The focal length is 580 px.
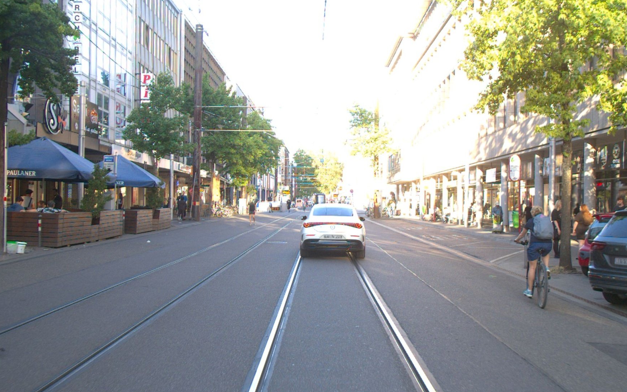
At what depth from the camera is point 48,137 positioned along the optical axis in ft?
73.7

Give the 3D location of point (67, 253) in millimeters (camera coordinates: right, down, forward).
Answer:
(-6790, 1509, 16054)

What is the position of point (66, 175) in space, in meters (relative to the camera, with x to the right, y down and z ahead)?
(-8.06, -0.62, 19.00)

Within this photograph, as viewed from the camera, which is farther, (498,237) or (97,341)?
(498,237)

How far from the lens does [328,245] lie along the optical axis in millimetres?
15061

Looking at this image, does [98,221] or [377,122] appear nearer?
[98,221]

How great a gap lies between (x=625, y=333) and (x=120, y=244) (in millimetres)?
16160

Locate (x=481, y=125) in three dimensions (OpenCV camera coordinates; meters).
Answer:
(10.32, -4.10, 35.54)

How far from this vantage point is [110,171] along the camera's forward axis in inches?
934

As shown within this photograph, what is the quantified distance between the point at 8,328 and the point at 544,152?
81.6 ft

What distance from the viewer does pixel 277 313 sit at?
7929mm

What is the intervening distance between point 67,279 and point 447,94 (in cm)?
3900

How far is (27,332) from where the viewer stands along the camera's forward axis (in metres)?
6.73

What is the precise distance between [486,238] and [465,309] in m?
18.8

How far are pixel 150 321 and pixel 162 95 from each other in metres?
27.0

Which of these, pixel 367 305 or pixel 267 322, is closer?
pixel 267 322

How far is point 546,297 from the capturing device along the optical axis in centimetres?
1039

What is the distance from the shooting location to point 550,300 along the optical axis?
9.00m

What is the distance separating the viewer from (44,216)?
56.6 feet

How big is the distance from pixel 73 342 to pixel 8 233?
10.3 metres

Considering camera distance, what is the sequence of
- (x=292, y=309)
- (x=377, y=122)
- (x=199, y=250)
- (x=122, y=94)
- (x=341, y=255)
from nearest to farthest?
(x=292, y=309) → (x=341, y=255) → (x=199, y=250) → (x=122, y=94) → (x=377, y=122)

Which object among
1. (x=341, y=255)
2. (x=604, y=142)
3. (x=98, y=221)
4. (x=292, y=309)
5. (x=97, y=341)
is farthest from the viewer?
(x=604, y=142)

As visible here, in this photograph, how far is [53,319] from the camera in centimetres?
753
